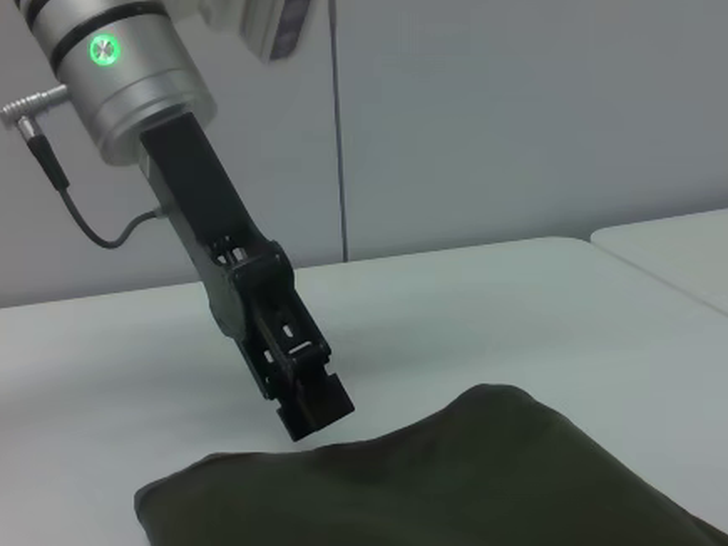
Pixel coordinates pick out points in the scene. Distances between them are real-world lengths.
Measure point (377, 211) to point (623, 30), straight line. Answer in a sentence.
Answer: The distance of point (377, 211) from point (623, 30) is about 9.6 inches.
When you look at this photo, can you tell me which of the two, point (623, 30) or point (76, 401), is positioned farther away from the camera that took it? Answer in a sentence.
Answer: Ranking point (623, 30) and point (76, 401) by depth, the farther comes out as point (623, 30).
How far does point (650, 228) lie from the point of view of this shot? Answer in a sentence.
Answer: The camera sees point (650, 228) at a depth of 33.1 inches.
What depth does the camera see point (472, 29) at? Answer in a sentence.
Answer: The camera depth at point (472, 29) is 30.8 inches.
